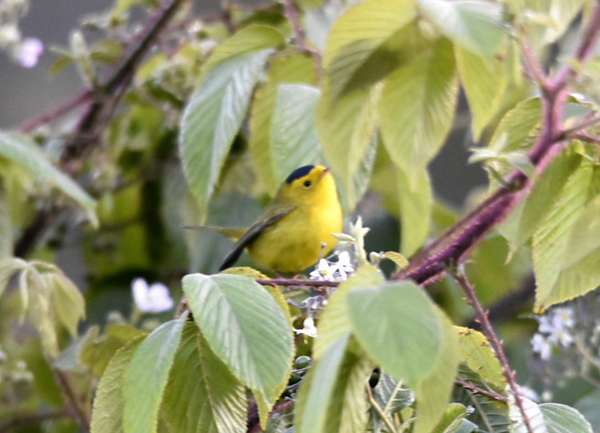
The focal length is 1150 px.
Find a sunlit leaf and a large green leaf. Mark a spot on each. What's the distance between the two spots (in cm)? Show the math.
Sunlit leaf: pixel (419, 107), depth ≈ 69.9 cm
Large green leaf: pixel (216, 119), depth ≈ 88.0 cm
Gap in the image plane ≈ 13.6 cm
Depth gap = 88.0 - 69.9 = 18.1 cm
Distance = √(gap in the image plane² + depth gap²) = √(13.6² + 18.1²) = 22.6 cm
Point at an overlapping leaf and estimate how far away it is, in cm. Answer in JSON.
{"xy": [243, 331], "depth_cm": 67.7}
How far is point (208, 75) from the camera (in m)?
0.934
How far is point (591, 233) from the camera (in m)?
0.675
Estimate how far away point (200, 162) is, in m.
0.874
